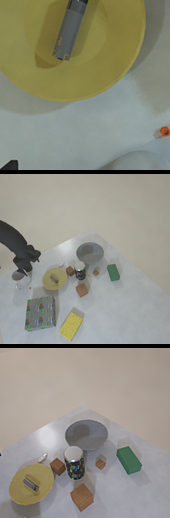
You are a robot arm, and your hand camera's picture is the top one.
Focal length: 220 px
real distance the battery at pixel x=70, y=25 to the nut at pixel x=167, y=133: 15.7 centimeters.
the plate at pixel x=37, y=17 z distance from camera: 23.5 centimeters.
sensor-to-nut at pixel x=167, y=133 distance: 24.9 centimeters.
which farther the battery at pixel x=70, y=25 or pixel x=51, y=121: Pixel x=51, y=121.
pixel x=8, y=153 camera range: 25.7 centimeters.
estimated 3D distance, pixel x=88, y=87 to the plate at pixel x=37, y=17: 9.0 centimeters.
